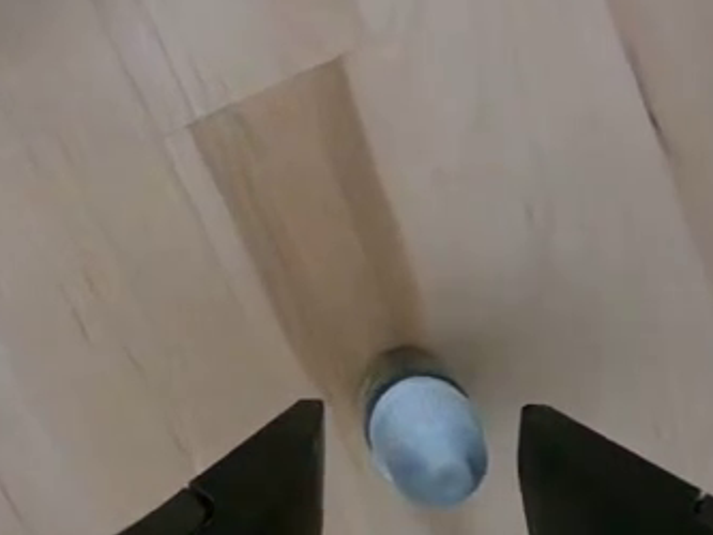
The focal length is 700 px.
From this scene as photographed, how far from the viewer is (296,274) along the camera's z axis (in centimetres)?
12.9

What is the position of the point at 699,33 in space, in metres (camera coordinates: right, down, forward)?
(0.064, -0.044, 0.130)

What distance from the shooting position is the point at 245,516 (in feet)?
0.218

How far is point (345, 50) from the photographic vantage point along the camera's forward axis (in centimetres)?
12.8

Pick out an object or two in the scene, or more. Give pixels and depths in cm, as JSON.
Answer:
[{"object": "whitish cap", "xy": [427, 431], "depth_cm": 9.5}]

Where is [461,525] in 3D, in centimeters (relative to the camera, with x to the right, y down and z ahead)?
(2.1, 5.1, 13.3)

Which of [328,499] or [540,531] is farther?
[328,499]

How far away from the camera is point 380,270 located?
13.0 centimetres

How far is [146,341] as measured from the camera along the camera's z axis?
12.8 centimetres

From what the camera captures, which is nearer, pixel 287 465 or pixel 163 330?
pixel 287 465

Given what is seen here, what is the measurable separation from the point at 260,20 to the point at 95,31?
29mm

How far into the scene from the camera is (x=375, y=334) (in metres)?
0.130

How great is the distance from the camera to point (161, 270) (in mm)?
128

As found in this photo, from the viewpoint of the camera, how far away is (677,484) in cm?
7.5

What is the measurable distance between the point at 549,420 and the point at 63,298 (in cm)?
8.8

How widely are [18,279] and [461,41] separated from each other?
0.091 m

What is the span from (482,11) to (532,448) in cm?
7.9

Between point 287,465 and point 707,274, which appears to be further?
point 707,274
